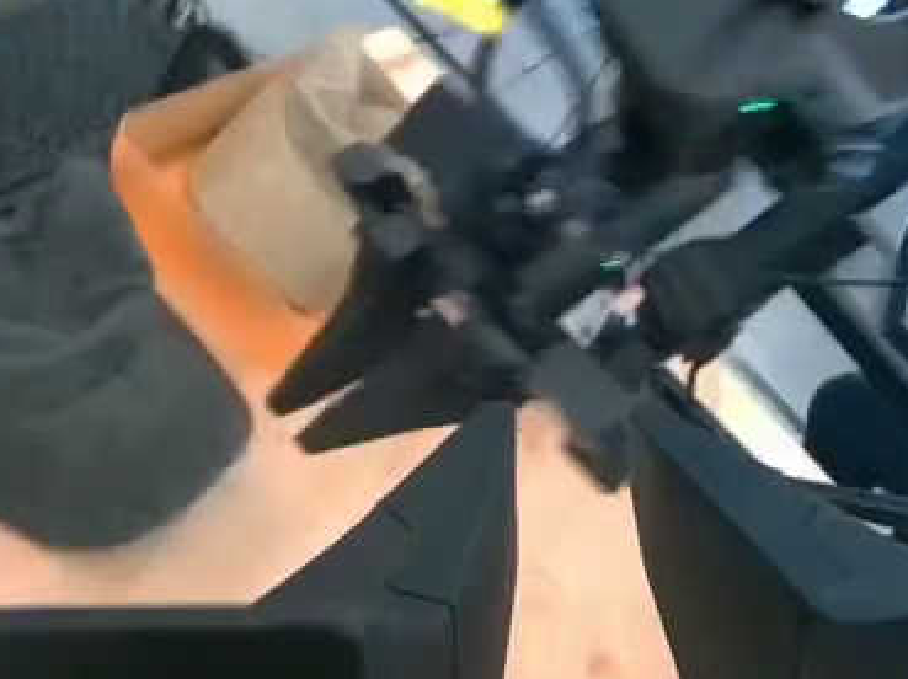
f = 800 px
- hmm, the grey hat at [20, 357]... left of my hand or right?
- Left
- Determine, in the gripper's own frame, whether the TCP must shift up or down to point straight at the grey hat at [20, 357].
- Down
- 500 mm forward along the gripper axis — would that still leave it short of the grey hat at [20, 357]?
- No
